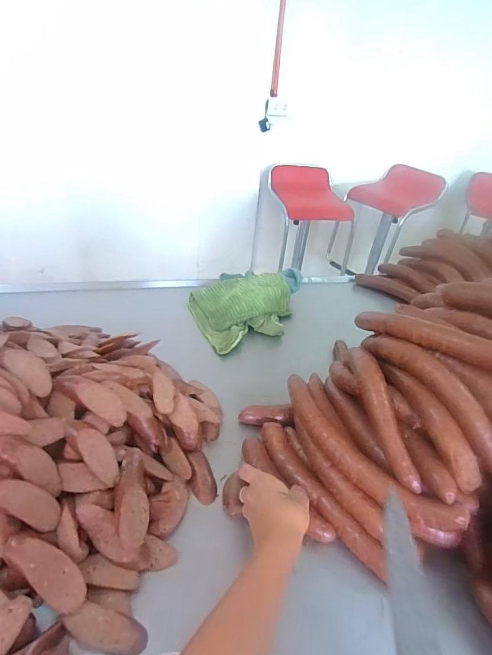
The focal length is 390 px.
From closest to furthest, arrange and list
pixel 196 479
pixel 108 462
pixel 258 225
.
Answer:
pixel 108 462 < pixel 196 479 < pixel 258 225

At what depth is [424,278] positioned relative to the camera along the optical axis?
1.065 m

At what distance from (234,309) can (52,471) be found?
50.5cm

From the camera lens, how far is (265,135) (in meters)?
1.974

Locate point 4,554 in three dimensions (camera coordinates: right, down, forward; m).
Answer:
(-0.252, 0.237, 0.408)

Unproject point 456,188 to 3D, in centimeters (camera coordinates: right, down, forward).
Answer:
(134.4, -88.4, 249.0)

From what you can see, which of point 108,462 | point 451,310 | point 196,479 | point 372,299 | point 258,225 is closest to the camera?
point 108,462

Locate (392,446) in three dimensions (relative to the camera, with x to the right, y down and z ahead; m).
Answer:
(0.178, 0.145, 0.475)

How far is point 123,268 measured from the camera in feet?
8.031

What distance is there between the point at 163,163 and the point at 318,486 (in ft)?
7.316

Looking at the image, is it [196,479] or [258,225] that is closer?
[196,479]

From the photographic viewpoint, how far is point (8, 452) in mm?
434

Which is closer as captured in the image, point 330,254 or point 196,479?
point 196,479

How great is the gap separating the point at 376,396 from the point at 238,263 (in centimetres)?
196.2

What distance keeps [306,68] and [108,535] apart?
215.1 centimetres

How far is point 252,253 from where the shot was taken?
236.9cm

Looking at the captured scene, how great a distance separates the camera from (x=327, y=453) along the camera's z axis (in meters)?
0.524

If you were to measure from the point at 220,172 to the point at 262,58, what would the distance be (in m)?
0.602

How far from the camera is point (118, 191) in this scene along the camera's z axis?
235.6 cm

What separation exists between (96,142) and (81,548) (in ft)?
7.762

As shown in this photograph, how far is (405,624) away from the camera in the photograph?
0.330 metres

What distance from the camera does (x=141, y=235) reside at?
2428 millimetres

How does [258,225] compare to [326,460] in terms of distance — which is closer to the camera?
[326,460]
